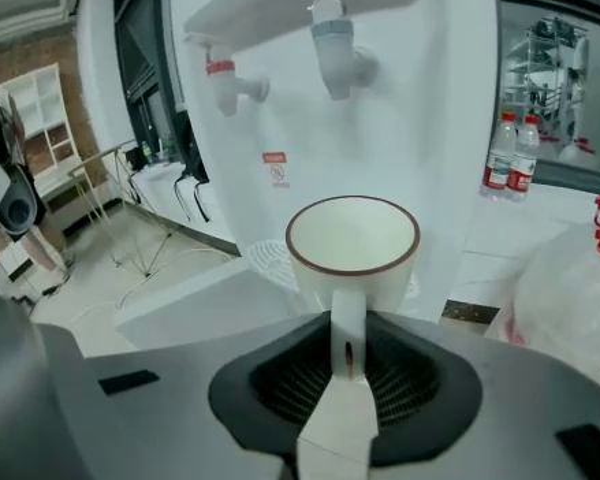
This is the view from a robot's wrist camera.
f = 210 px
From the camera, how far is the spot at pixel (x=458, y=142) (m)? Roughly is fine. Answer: Roughly 0.11 metres.
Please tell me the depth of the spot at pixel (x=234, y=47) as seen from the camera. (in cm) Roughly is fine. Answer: Roughly 17 centimetres.
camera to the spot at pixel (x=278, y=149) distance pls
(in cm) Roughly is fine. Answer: Roughly 23 centimetres.
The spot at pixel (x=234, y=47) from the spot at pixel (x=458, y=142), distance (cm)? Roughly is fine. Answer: Roughly 25 centimetres.
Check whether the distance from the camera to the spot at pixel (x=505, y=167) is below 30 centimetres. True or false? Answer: False.
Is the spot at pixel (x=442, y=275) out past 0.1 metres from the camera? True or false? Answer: True.
